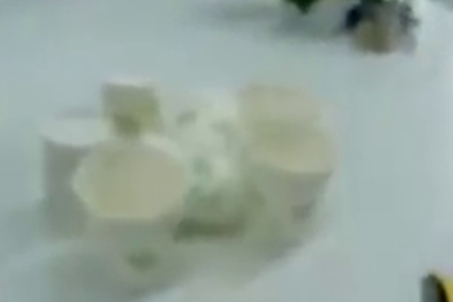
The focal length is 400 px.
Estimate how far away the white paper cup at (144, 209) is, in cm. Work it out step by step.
Real size ≈ 5.8 cm
Edge pixels: (83, 209), (182, 209)
Apparent size = 182 - 83 = 99 px
Depth = focal length × real size / apparent size = 400 × 5.8 / 99 = 23.4 cm
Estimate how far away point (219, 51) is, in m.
0.692
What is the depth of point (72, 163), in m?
0.267
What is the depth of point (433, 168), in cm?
42.0
